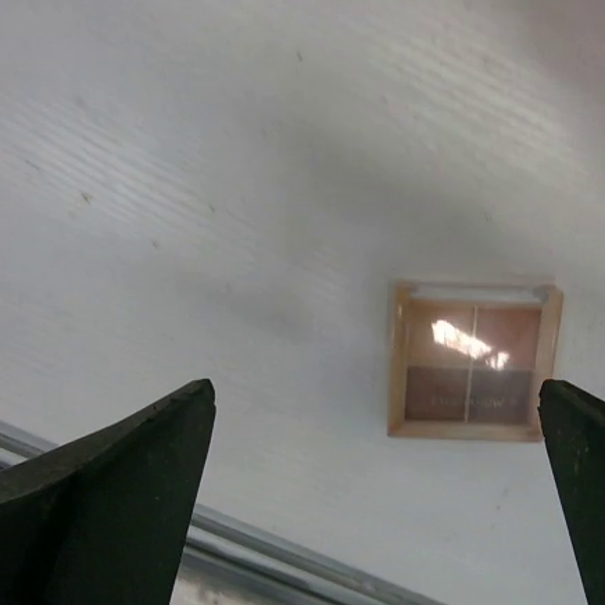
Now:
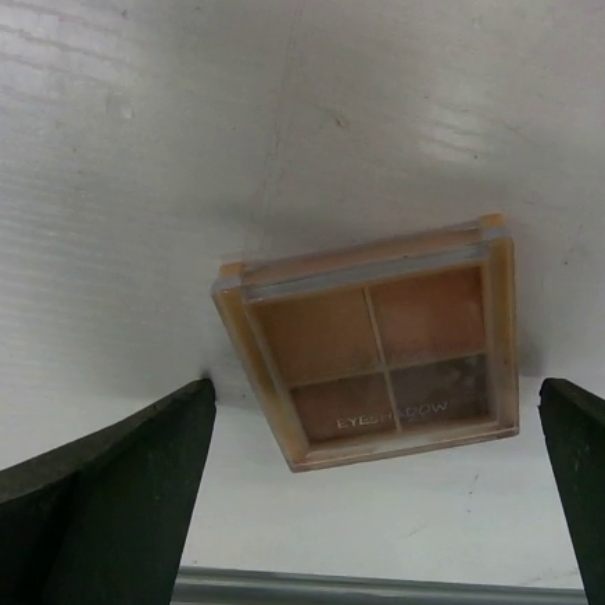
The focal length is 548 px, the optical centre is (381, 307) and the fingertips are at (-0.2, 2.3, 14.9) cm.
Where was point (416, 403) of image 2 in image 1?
[484, 396]
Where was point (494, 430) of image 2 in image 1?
[526, 436]
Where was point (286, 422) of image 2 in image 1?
[398, 393]
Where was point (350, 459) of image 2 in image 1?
[429, 433]
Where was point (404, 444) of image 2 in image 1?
[464, 433]
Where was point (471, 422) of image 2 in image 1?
[512, 425]
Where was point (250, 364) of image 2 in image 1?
[395, 339]
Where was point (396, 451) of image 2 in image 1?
[457, 437]
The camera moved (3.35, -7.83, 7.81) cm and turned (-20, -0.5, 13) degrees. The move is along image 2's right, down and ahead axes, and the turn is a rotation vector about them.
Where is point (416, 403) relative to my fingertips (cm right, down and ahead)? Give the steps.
In image 1: (484, 396)
Lens distortion: small
With the camera's turn undone = (484, 396) rotated by (20, 0.5, -13) degrees = (486, 178)
Parallax in y = 178 - 403 = -225 px
Pixels from centre = 178 - 307 = -129 px
Depth = (focal length * move down - pixels from centre * move ahead) / parallax = (548 * (-7.83) - (-129) * 7.81) / (-225) = (-4290.84 - (-1007.49)) / (-225) = -3283.35 / (-225) = 14.6 cm
Right of the camera = (x - centre x) * depth / focal length = (416 - 381) * 14.6 / 548 = 0.9 cm
Down from the camera = (y - centre y) * depth / focal length = (403 - 307) * 14.6 / 548 = 2.6 cm
Offset = (right, down, depth) - fingertips = (0.9, 2.6, 14.6) - (-0.2, 2.3, 14.9) = (1.1, 0.3, -0.3) cm
Would the fingertips close on that exact spot? yes
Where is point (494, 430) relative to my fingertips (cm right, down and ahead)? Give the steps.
In image 1: (526, 436)
Lens distortion: small
With the camera's turn undone = (526, 436) rotated by (20, 0.5, -13) degrees = (533, 208)
Parallax in y = 208 - 430 = -222 px
Pixels from centre = 208 - 307 = -99 px
Depth = (focal length * move down - pixels from centre * move ahead) / parallax = (548 * (-7.83) - (-99) * 7.81) / (-222) = (-4290.84 - (-773.19)) / (-222) = -3517.65 / (-222) = 15.8 cm
Right of the camera = (x - centre x) * depth / focal length = (494 - 381) * 15.8 / 548 = 3.3 cm
Down from the camera = (y - centre y) * depth / focal length = (430 - 307) * 15.8 / 548 = 3.5 cm
Offset = (right, down, depth) - fingertips = (3.3, 3.5, 15.8) - (-0.2, 2.3, 14.9) = (3.5, 1.2, 0.9) cm
Would the fingertips close on that exact spot? maybe
